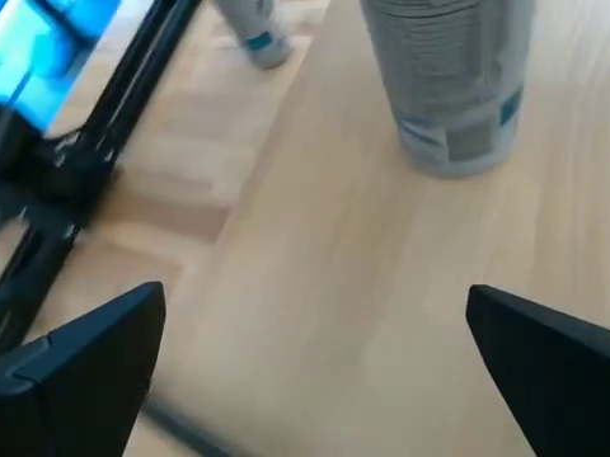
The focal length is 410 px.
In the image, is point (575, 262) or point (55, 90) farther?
point (55, 90)

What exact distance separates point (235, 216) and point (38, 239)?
401mm

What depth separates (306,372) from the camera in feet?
0.669

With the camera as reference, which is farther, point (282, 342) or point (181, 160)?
point (181, 160)

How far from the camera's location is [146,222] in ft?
1.571

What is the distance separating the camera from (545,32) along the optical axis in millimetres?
227

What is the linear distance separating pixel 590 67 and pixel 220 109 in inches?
15.32

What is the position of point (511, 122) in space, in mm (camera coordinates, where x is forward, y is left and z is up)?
(187, -92, 47)

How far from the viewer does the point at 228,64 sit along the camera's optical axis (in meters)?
0.530

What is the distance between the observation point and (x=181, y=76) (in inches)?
21.86

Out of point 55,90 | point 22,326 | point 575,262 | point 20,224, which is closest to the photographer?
point 575,262

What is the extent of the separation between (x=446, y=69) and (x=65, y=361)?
151 millimetres

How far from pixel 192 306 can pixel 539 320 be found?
0.641 feet

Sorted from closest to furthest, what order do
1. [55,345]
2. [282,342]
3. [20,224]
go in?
[55,345] → [282,342] → [20,224]

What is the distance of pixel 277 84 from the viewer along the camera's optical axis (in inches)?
19.11

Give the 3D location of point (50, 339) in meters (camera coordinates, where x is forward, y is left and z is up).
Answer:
(0.070, 0.045, -0.019)

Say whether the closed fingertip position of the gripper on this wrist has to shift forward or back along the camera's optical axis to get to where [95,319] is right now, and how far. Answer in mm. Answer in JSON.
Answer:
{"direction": "back", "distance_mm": 31}

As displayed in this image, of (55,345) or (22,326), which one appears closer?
(55,345)

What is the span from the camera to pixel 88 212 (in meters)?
0.514

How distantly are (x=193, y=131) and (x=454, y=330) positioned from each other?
415 millimetres

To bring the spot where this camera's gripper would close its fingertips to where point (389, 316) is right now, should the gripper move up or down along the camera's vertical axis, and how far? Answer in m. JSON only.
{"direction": "down", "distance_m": 0.024}

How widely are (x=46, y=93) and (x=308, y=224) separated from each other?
104.11 inches

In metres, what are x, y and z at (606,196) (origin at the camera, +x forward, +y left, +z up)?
(0.187, -0.134, 0.014)

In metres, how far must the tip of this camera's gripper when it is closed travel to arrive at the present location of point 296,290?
0.114

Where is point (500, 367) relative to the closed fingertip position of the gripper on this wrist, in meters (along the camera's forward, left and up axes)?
(-0.014, -0.039, -0.013)

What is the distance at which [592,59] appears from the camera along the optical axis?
212 mm

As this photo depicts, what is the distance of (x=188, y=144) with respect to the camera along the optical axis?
0.503m
